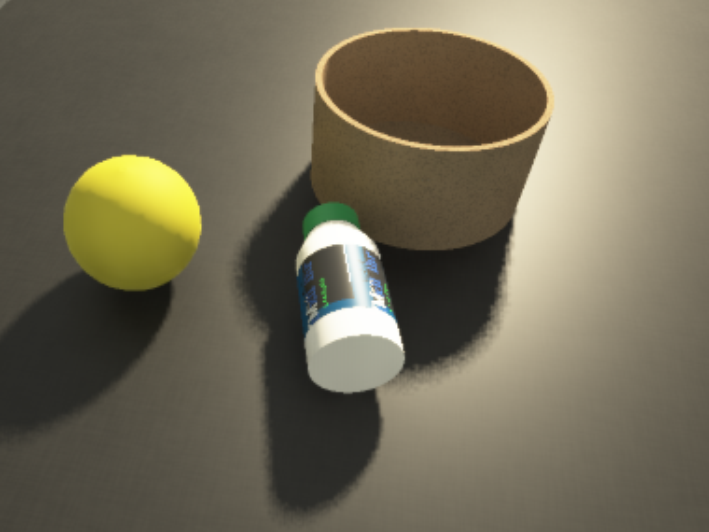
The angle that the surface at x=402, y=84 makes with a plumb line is 1 deg.
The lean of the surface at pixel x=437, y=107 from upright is 1 deg.
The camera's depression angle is 44 deg.
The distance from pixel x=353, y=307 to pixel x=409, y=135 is 0.202 m.
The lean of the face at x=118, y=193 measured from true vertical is 66 deg.
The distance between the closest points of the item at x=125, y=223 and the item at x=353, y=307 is 0.050 m.
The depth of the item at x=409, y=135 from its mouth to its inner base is 0.064 m.
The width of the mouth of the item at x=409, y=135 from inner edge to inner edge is 0.124 m.
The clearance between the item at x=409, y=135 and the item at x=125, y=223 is 0.080 m.
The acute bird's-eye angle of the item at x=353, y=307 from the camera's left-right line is 81 deg.
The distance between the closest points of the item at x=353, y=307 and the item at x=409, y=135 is 0.014 m.
